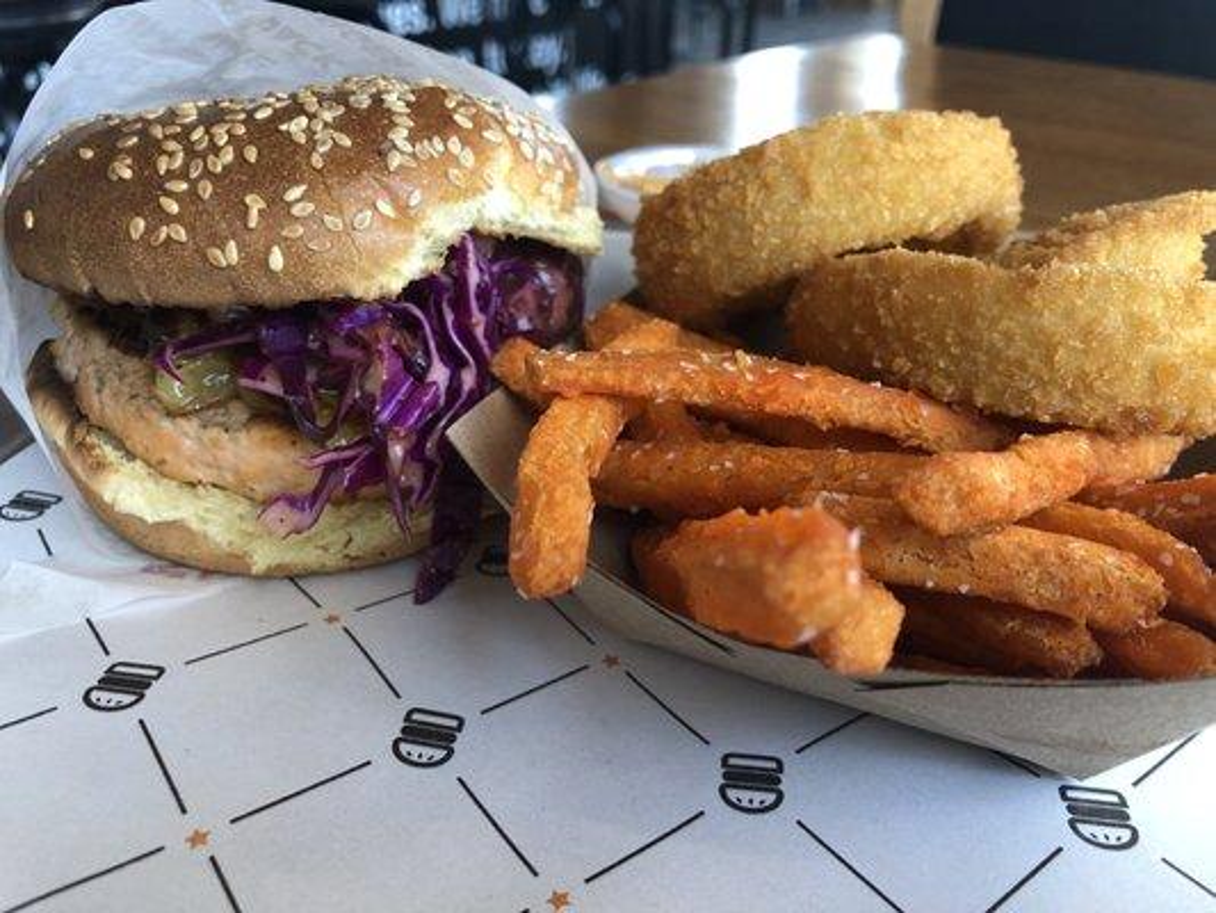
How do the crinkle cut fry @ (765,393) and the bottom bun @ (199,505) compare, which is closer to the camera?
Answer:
The crinkle cut fry.
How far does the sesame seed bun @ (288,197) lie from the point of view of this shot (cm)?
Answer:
~30.3 cm.
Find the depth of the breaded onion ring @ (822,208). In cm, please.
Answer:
~31.4 cm.
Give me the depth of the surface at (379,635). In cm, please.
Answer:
~30.3 cm.
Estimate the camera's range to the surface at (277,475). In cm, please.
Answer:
~31.5 cm.
